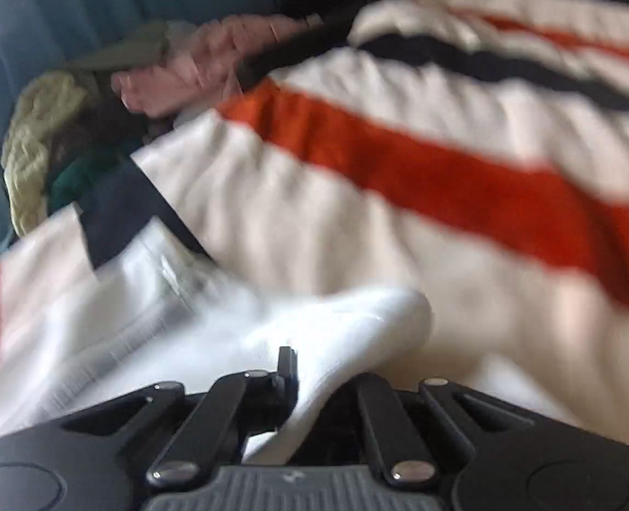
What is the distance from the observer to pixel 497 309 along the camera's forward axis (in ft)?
0.569

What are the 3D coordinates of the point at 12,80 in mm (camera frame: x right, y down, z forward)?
(-1045, -620, 1036)

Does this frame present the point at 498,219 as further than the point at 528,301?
Yes

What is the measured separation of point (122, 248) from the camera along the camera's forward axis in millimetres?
321

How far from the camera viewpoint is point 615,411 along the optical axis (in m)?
0.116

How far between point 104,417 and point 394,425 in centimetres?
5.9

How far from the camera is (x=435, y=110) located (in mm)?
340

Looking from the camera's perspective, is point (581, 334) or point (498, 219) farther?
point (498, 219)

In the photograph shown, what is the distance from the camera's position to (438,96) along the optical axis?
1.178 feet

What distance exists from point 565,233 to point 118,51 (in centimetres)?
140.3

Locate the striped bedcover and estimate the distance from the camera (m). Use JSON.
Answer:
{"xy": [481, 181], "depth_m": 0.249}

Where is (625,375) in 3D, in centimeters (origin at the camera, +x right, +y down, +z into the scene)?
(12.6, 4.8, 12.4)

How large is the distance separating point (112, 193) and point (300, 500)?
43.4 cm

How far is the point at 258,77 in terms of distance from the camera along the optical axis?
929mm

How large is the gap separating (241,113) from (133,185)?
0.147m

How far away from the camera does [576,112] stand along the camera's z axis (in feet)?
0.874

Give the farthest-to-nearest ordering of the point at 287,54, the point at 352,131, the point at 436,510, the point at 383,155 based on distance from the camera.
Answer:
the point at 287,54 → the point at 352,131 → the point at 383,155 → the point at 436,510

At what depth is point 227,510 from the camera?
0.157 feet
